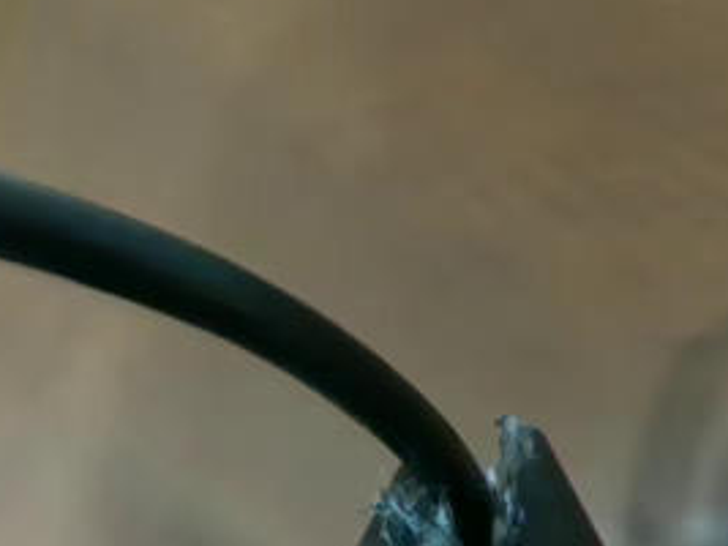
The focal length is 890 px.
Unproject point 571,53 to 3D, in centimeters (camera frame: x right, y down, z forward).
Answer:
(8.2, -8.7, 33.8)

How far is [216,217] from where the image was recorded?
1.638 ft

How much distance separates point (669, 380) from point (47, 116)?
21.35 inches

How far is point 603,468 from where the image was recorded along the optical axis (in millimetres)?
304

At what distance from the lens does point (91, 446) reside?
0.559 m

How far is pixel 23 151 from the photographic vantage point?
2.308 feet

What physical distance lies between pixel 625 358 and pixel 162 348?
0.296m

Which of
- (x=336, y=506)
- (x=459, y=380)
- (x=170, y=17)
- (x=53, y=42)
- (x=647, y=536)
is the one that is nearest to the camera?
(x=647, y=536)

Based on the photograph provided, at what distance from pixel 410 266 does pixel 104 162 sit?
0.978ft

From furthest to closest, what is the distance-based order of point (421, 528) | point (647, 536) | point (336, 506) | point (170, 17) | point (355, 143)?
point (170, 17) → point (355, 143) → point (336, 506) → point (647, 536) → point (421, 528)

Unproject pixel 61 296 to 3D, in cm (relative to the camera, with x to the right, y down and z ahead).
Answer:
(-20.0, 1.4, 61.8)

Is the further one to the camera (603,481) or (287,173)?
(287,173)

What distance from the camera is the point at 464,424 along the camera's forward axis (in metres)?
0.351

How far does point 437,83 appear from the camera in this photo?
389mm

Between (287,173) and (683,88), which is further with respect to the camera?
(287,173)

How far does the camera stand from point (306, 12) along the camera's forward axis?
1.535 feet

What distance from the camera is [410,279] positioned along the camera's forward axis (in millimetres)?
384

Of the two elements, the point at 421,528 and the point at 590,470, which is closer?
the point at 421,528

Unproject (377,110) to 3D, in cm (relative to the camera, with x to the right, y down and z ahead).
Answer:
(0.7, -7.7, 41.6)

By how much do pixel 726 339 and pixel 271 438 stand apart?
0.233 meters

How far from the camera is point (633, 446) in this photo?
0.297 meters

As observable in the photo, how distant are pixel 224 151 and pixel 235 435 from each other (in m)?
0.156

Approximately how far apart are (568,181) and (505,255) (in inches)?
1.54
